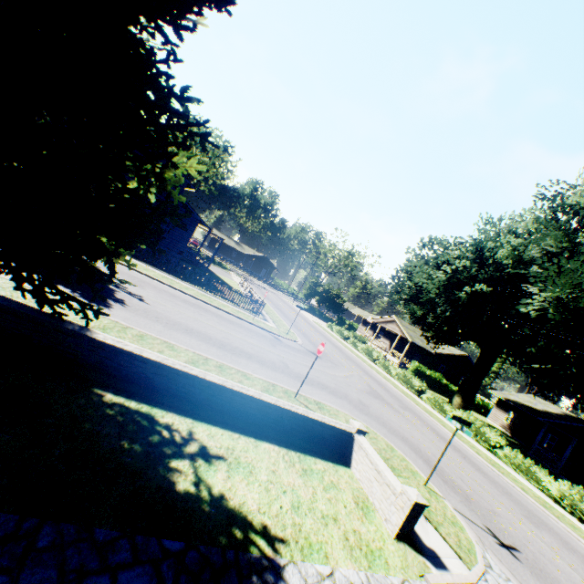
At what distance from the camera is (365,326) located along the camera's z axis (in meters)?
59.8

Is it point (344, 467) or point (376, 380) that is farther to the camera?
point (376, 380)

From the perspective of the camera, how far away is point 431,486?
952 centimetres

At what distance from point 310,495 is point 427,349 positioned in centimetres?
4026

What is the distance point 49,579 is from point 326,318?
57816 millimetres

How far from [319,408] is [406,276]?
27.3m

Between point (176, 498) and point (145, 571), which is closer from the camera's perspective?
point (145, 571)

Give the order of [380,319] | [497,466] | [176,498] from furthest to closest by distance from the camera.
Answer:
[380,319]
[497,466]
[176,498]

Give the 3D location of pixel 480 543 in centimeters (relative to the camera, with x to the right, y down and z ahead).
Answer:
(510, 681, 791)

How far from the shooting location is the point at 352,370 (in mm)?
22422

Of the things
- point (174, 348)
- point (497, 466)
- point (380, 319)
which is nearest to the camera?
point (174, 348)

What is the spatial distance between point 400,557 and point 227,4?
11.2 meters

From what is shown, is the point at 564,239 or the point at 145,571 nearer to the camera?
the point at 145,571

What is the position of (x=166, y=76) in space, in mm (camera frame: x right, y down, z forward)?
(-2214, -3808, 5152)

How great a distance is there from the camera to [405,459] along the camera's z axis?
34.9ft

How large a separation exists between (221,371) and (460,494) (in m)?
9.61

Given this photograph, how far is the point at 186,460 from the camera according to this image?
5.38 meters

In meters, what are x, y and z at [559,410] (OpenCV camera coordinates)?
(32.85, 14.49, 35.81)

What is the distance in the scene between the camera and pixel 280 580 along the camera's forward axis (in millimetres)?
4156

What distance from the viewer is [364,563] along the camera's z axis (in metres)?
5.24

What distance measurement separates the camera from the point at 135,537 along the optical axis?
3.73 m

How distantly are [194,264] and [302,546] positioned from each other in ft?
113

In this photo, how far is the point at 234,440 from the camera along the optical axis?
6.68 metres
